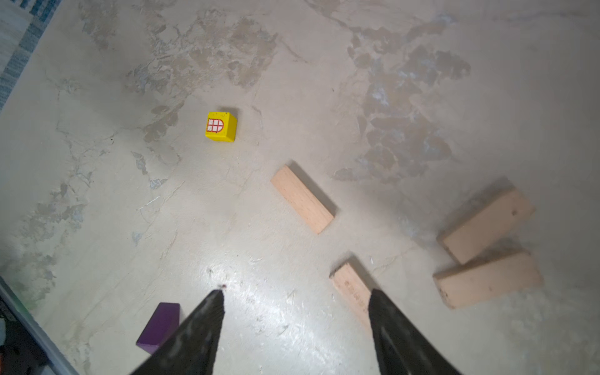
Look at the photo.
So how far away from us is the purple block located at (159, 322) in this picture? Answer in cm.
approximately 23.8 cm
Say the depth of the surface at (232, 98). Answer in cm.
approximately 27.2 cm
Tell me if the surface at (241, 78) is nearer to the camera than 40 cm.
yes
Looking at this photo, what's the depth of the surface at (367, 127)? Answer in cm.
approximately 23.1 cm
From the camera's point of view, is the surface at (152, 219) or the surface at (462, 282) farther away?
the surface at (152, 219)
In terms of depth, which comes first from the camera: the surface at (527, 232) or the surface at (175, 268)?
the surface at (527, 232)
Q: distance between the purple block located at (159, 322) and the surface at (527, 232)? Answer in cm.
approximately 38.1 cm
